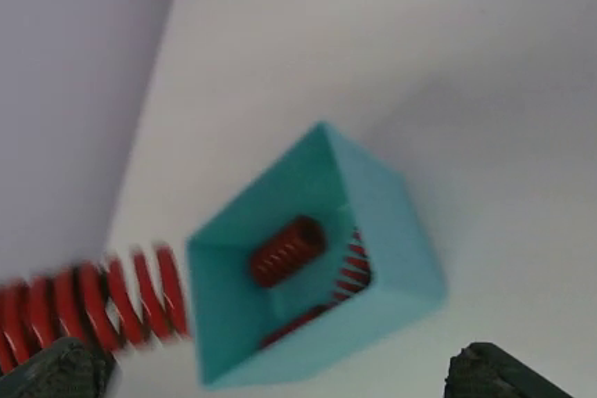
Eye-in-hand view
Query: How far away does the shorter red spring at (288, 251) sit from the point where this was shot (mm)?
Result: 367 mm
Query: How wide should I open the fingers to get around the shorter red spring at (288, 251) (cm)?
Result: 3 cm
